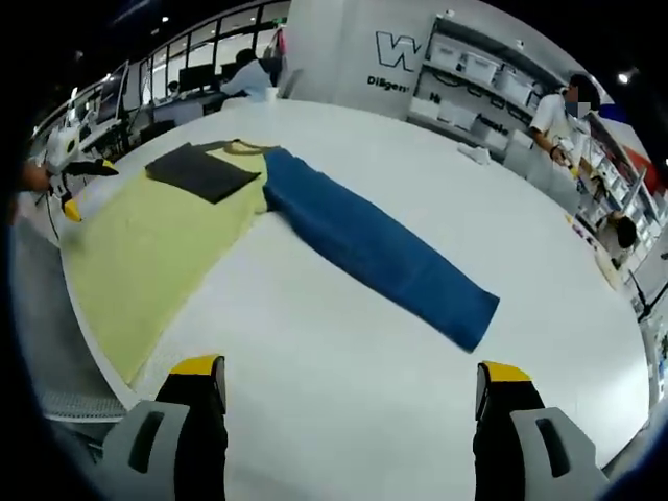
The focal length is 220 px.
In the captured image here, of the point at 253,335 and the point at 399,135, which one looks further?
the point at 399,135

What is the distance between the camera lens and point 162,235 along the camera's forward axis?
0.201 meters

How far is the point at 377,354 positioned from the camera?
163 mm

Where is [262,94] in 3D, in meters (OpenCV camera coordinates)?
(-0.810, -1.598, 1.565)

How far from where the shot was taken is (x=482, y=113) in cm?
173.6

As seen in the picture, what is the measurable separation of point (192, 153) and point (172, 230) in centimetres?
26.4

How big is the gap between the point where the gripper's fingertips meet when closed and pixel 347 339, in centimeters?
4.3

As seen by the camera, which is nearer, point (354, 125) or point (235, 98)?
point (354, 125)

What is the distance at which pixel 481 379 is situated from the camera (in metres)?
0.083

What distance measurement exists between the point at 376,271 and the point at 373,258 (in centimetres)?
1.8

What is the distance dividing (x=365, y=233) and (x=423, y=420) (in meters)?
0.202

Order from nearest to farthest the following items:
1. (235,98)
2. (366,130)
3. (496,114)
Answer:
1. (366,130)
2. (235,98)
3. (496,114)

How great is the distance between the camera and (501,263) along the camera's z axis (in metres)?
0.272

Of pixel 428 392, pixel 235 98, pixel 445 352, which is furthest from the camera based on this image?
pixel 235 98

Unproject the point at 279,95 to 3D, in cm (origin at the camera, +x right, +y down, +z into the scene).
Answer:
(-77.3, -188.8, 192.1)

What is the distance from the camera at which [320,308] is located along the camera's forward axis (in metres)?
0.184

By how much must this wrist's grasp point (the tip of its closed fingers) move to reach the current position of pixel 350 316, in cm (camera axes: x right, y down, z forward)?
(-0.8, -0.8, 5.5)

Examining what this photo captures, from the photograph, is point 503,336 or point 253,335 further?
point 503,336

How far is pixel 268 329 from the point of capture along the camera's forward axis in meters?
0.162

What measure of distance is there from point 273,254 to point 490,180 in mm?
651

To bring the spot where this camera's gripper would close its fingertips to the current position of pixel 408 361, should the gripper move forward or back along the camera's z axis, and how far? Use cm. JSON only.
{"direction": "forward", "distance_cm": 3.5}

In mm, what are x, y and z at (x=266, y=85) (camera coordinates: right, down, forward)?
(-783, -1716, 1546)

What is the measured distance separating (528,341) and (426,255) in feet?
0.574

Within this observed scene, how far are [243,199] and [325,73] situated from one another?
2671 millimetres

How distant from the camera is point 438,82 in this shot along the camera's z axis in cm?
170.8

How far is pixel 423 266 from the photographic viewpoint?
0.776 ft

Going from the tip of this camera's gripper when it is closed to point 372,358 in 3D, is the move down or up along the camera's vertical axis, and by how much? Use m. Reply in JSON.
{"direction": "down", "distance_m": 0.021}
